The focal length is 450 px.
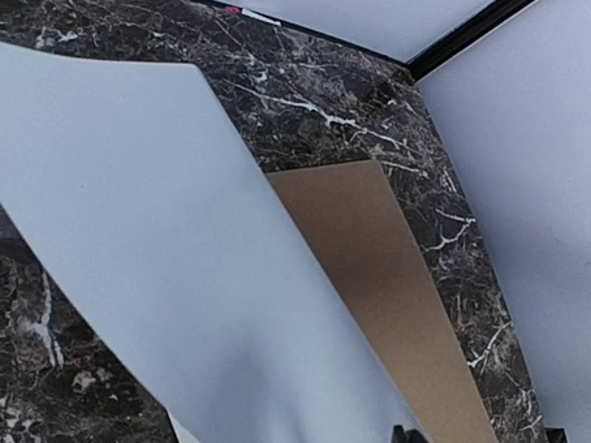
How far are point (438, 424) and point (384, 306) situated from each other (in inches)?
5.73

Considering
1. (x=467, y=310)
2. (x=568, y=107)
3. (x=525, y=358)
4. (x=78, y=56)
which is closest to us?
(x=78, y=56)

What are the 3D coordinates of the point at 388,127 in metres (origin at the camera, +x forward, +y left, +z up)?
(0.614, -0.131, 0.134)

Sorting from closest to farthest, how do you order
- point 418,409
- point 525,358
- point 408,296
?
point 418,409 → point 408,296 → point 525,358

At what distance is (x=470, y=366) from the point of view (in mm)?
518

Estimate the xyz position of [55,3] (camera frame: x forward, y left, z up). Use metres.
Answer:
(0.339, 0.225, 0.200)

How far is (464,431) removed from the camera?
1.492 feet

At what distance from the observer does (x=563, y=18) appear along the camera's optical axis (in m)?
0.606

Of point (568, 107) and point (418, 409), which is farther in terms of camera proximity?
point (568, 107)

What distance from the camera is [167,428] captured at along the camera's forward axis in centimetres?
27.2

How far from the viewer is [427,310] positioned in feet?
1.634

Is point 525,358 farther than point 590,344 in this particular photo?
Yes

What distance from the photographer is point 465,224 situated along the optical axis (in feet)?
2.134

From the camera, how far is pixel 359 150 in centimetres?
54.5

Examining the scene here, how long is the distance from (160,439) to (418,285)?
0.344 meters

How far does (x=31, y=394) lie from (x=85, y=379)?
0.122 ft

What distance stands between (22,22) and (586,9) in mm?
783

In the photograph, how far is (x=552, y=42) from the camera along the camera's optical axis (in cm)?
62.5

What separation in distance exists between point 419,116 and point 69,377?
630mm

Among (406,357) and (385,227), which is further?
(385,227)

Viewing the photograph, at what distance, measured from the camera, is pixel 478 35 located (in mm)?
718

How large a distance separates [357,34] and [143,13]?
1.246ft

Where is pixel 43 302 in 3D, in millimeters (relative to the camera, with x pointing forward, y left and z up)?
(254, 162, -52)
